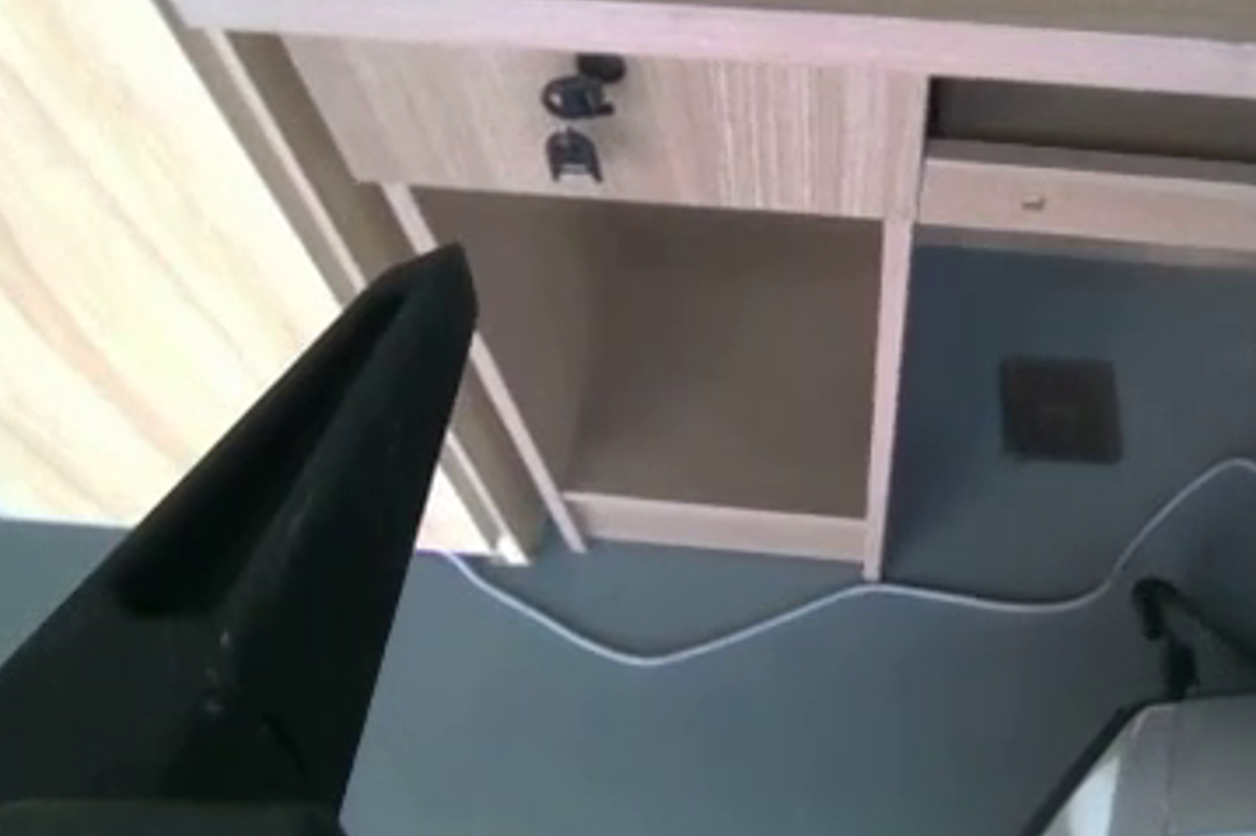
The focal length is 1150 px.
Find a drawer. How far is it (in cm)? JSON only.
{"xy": [725, 134], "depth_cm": 51.3}
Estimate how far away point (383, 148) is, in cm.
54.0
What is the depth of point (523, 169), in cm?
54.1
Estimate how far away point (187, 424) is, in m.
0.773
